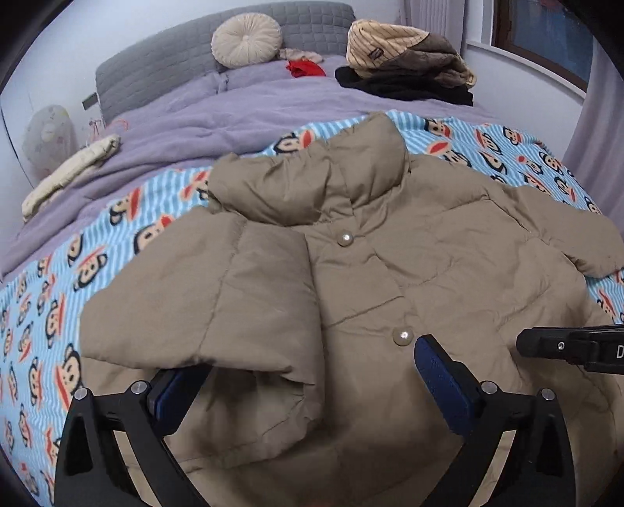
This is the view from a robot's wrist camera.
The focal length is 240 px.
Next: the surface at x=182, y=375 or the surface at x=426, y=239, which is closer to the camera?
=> surface at x=182, y=375
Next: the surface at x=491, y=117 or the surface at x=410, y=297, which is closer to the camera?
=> surface at x=410, y=297
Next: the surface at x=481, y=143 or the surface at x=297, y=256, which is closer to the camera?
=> surface at x=297, y=256
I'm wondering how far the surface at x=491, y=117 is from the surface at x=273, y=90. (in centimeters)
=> 68.6
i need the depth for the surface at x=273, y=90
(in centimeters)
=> 59.2
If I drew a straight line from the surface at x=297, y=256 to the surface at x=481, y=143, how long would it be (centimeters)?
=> 51.1
